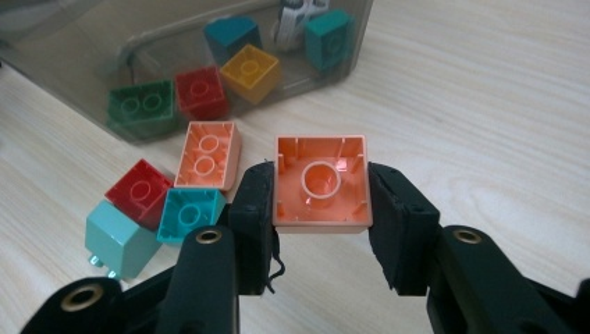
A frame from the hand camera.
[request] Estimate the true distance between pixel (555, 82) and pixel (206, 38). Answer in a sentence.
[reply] The real-world distance between pixel (555, 82) and pixel (206, 38) is approximately 0.251 m.
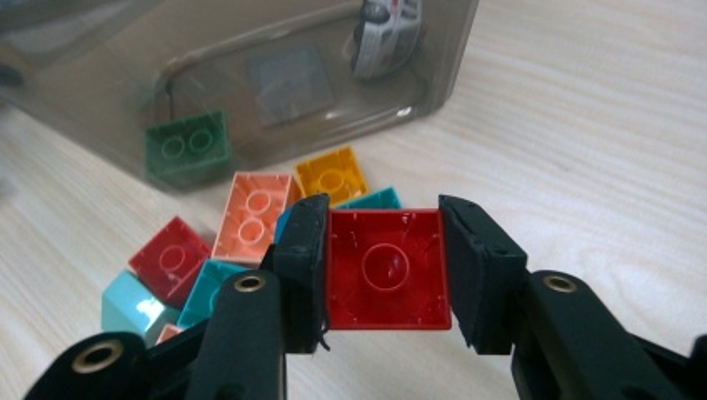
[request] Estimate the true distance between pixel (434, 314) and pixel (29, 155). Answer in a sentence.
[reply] The real-world distance between pixel (434, 314) and pixel (29, 155) is approximately 0.304 m.
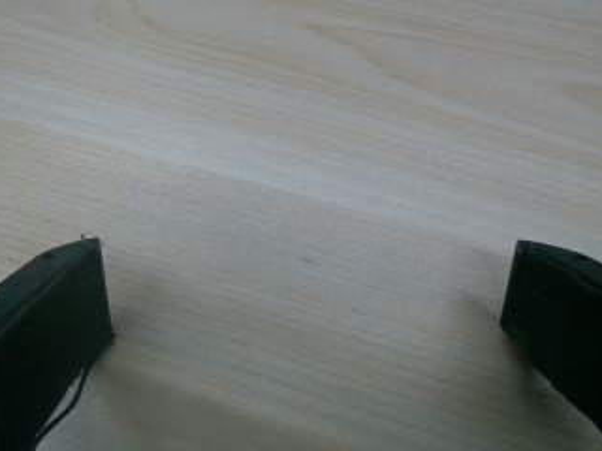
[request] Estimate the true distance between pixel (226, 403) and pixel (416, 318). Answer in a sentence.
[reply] The real-world distance between pixel (226, 403) and pixel (416, 318) is approximately 0.049 m.
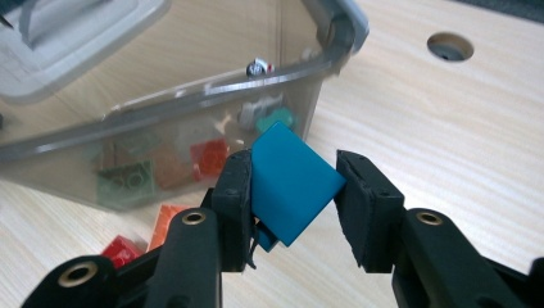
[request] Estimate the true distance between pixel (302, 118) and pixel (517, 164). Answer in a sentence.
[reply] The real-world distance between pixel (302, 118) and pixel (517, 164) is approximately 0.204 m.
